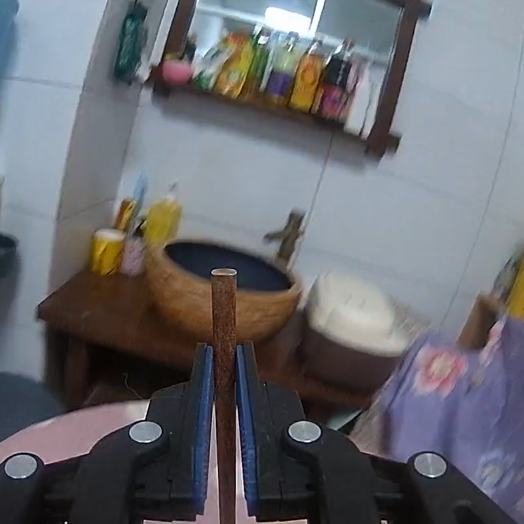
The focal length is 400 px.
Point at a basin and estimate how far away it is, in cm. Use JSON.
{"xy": [276, 298], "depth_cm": 86.4}
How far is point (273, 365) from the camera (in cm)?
86.4
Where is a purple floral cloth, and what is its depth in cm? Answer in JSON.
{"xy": [521, 414], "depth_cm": 81.0}
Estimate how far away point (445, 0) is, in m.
0.978
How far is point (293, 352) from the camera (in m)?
0.942
